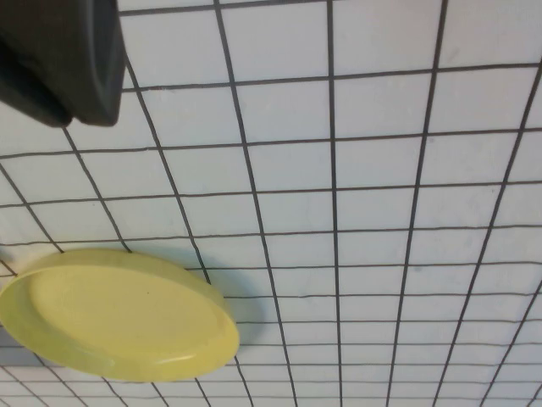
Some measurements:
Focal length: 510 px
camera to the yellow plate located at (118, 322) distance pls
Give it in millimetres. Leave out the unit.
435
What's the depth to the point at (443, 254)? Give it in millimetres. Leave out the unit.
357
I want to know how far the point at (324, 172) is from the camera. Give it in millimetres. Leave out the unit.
300
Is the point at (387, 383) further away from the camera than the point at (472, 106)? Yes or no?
Yes
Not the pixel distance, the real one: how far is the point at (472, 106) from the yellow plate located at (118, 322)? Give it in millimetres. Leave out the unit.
327
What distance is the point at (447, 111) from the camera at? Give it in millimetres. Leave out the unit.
265
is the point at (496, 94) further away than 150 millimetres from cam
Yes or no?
Yes
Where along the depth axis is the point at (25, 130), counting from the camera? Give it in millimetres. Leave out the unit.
280
